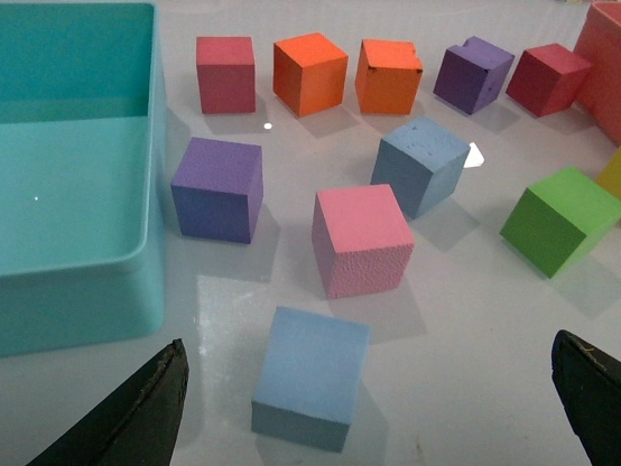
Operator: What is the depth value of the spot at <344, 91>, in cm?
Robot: Estimated at 54.8 centimeters.
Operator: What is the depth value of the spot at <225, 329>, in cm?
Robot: Estimated at 33.0 centimeters.
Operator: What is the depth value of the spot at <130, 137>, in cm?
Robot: Estimated at 45.9 centimeters.
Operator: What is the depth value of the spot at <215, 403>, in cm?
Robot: Estimated at 29.3 centimeters.
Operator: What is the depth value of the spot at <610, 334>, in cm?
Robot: Estimated at 35.2 centimeters.
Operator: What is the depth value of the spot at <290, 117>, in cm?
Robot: Estimated at 50.6 centimeters.
